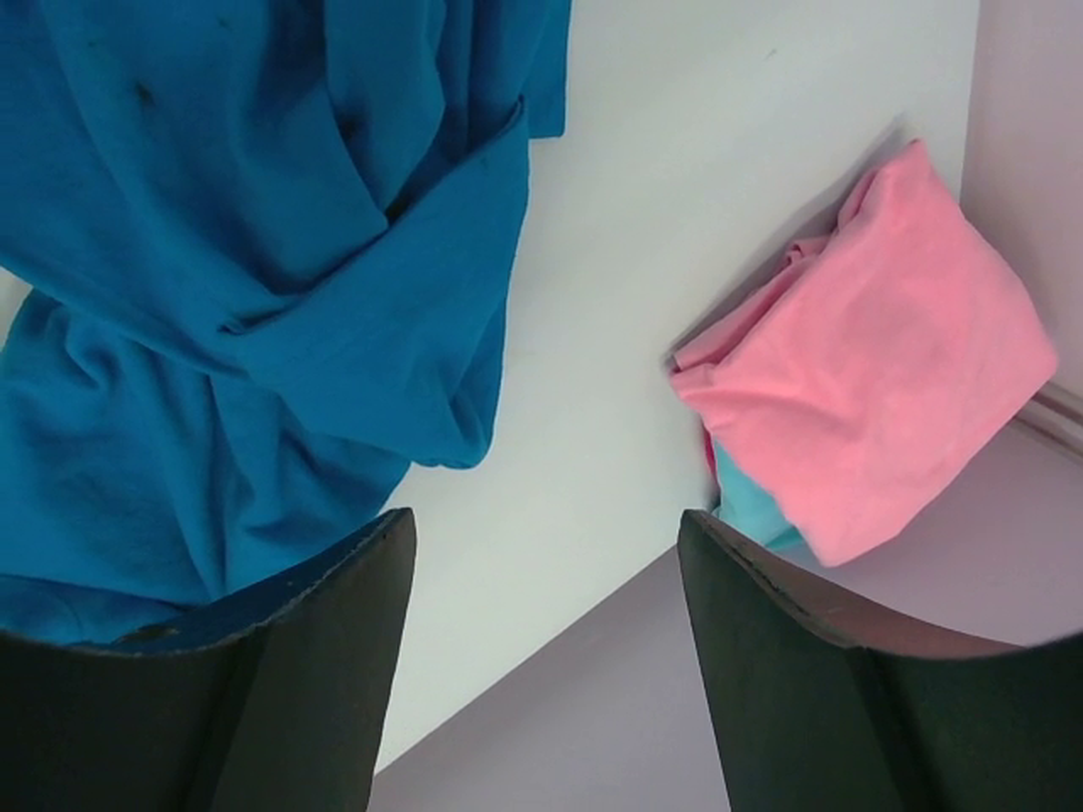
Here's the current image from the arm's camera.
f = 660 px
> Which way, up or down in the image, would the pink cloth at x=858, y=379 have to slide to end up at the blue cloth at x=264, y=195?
up
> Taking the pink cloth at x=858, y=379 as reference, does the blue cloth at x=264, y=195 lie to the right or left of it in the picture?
left
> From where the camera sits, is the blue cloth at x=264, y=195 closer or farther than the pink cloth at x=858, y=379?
closer
